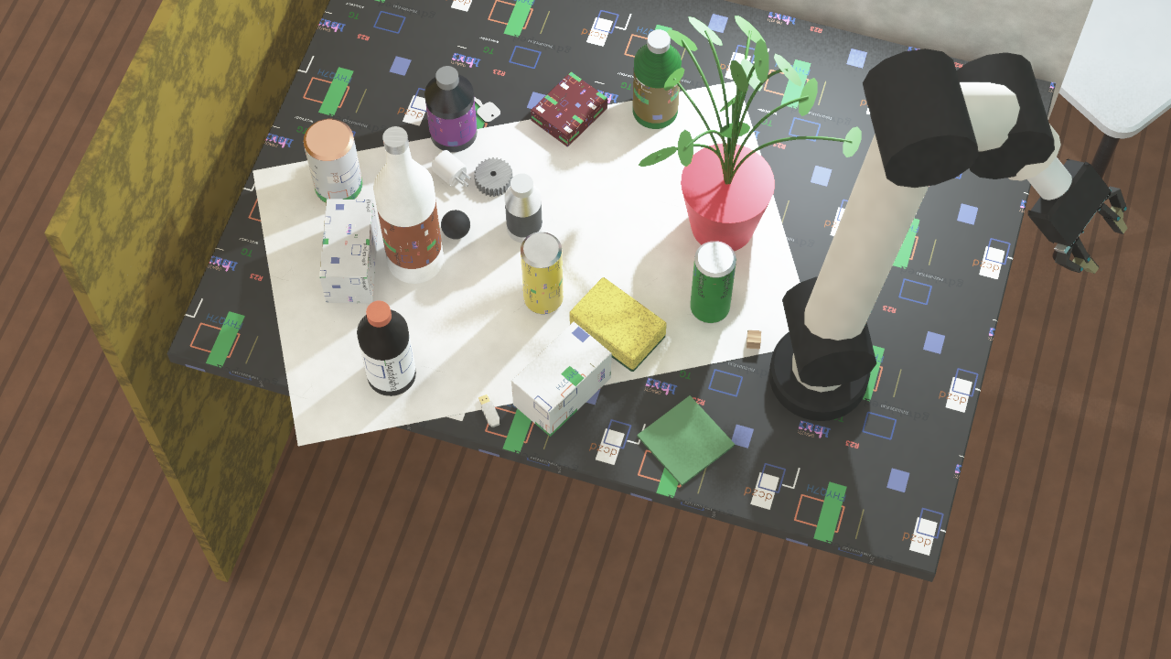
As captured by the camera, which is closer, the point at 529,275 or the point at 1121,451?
the point at 529,275

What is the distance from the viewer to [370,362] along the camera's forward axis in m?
2.46

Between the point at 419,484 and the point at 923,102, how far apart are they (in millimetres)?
1706

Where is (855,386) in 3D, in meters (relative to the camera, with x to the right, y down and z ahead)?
(0.346, 0.073, 2.499)

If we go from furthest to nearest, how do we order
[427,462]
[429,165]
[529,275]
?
[427,462], [429,165], [529,275]

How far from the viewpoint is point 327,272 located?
253.6cm

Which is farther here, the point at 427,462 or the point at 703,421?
the point at 427,462

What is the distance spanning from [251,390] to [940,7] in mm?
1282

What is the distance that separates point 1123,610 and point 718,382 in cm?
118.2

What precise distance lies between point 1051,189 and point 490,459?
147.8 centimetres

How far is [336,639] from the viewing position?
3338 millimetres

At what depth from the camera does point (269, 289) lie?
2.61 m

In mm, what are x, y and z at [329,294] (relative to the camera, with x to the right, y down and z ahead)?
(-337, -46, 2575)

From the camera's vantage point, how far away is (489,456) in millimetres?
3493

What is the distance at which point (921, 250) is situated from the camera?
2.63 metres

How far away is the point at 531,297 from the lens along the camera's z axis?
2553 mm

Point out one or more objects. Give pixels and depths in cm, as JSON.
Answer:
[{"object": "block", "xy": [753, 339], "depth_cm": 255.0}, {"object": "plug", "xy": [489, 411], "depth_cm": 251.5}]

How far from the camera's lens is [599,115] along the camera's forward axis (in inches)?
107.51
